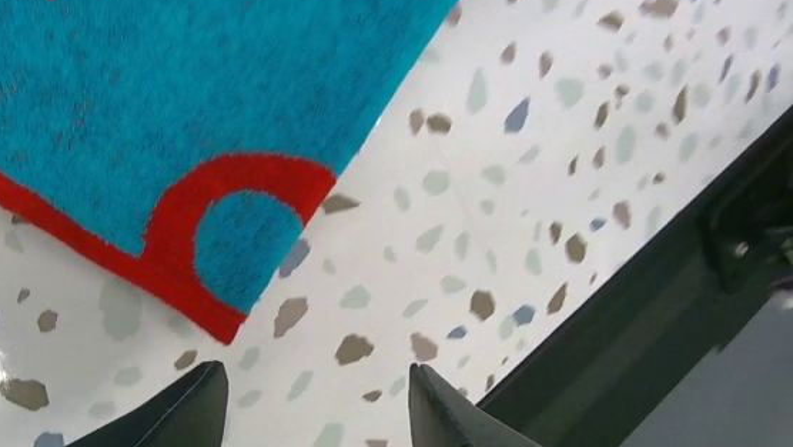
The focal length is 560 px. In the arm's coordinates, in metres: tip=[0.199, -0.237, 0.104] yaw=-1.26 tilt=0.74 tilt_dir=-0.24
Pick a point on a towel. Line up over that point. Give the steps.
Towel: at (160, 96)
Going straight down, the gripper lands at: (240, 306)
Gap right in the image ≈ -0.024 m
Gap up in the image ≈ 0.075 m
Image right, in the arm's axes = (cos(yaw), sin(yaw)) = (cos(-1.26), sin(-1.26)) = (0.306, -0.952)
Image up, in the arm's axes = (-sin(yaw), cos(yaw)) = (0.952, 0.306)
Move = gap right * image right + gap up * image up = -0.024 * (0.306, -0.952) + 0.075 * (0.952, 0.306) = (0.064, 0.046) m
New position = tip + move = (0.199, -0.237) + (0.064, 0.046) = (0.263, -0.191) m
Length of the move = sqrt(0.064^2 + 0.046^2) = 0.079 m
Lined up before moving (within 0.02 m)? 0.079 >= 0.02, so no
